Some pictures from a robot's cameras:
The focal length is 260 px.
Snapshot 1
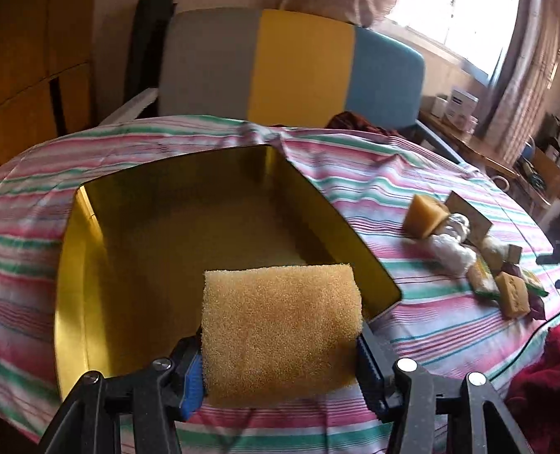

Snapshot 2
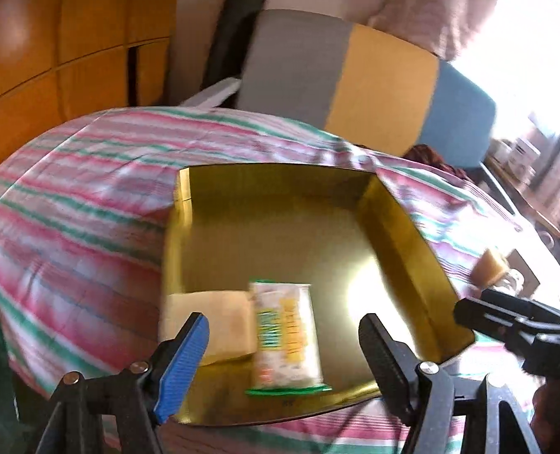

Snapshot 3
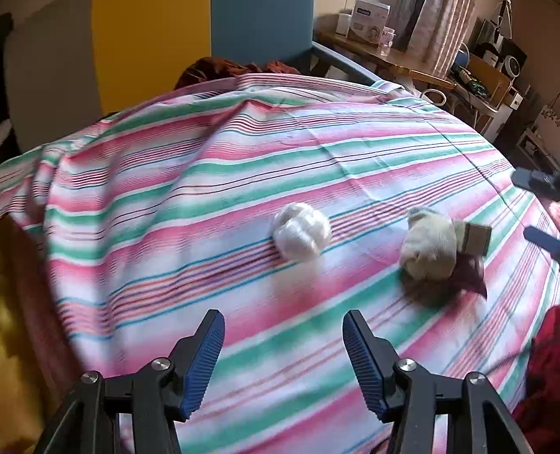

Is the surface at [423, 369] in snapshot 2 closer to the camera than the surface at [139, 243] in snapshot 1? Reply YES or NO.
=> YES
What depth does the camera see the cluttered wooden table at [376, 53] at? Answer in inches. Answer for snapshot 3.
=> 31.6 inches
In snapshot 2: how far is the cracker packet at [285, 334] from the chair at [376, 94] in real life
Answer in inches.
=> 38.5 inches
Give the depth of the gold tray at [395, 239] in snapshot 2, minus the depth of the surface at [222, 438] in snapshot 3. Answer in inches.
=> 8.0 inches
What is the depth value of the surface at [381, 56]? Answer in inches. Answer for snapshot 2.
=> 30.7 inches
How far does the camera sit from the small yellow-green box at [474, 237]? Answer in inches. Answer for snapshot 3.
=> 7.3 inches
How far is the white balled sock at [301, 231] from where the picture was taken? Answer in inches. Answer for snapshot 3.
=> 7.3 inches
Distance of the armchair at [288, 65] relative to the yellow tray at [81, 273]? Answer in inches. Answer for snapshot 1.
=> 37.8 inches
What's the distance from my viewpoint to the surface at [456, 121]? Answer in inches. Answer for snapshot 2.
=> 33.0 inches
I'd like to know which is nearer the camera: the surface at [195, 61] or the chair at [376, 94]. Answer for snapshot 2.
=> the chair at [376, 94]
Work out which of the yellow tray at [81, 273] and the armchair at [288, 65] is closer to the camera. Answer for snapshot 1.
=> the yellow tray
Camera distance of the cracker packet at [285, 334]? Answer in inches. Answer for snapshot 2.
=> 7.4 inches
